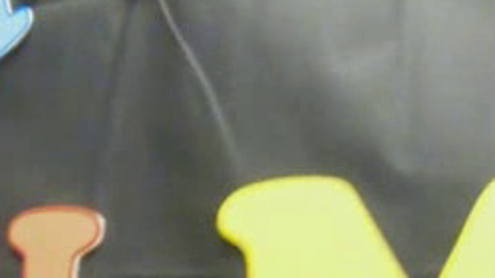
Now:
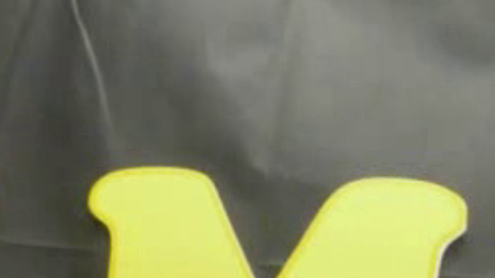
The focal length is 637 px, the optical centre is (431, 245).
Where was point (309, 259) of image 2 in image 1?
[467, 259]
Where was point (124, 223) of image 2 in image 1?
[259, 240]
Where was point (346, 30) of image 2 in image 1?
[468, 19]
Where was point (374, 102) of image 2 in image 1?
out of view
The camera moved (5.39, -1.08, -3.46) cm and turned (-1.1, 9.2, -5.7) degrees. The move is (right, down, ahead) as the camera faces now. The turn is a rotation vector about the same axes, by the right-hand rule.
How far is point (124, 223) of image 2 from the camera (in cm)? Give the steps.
In image 1: (259, 240)
Lens distortion: too large to triangulate
Depth by eye ≈ 55.6 cm
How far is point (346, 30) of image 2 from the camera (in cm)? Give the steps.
In image 1: (468, 19)
Lens distortion: too large to triangulate
Depth by eye ≈ 61.4 cm
